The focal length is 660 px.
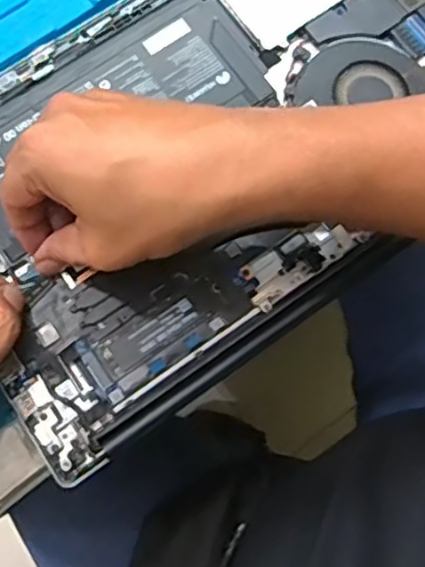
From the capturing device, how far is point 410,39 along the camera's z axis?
1.350 ft

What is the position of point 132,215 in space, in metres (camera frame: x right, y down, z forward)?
(-0.035, -0.030, 0.285)

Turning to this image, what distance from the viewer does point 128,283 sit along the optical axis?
374 millimetres

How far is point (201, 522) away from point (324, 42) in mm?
344

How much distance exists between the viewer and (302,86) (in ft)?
1.310

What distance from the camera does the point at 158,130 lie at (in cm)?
28.3

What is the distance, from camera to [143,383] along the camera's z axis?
14.31 inches

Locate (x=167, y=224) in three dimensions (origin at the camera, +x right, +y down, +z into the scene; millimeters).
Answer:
(-20, -26, 287)

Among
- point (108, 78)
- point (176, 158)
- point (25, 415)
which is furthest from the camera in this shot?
point (108, 78)

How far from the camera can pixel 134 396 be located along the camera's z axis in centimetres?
36.2

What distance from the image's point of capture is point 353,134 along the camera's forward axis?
285mm

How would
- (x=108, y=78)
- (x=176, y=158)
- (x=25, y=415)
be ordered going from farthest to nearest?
(x=108, y=78) → (x=25, y=415) → (x=176, y=158)

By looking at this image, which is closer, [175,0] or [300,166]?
[300,166]

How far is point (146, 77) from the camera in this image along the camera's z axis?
39.4cm

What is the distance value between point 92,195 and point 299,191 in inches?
3.50

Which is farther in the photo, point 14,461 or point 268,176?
point 14,461

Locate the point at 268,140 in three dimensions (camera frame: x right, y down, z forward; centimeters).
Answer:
(2.4, -6.1, 28.1)

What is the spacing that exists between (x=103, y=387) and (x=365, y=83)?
0.238 meters

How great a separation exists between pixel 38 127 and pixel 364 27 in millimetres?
228

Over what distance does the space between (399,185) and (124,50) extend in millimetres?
200

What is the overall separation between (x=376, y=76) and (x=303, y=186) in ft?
0.525

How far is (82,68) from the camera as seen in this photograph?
1.285 feet
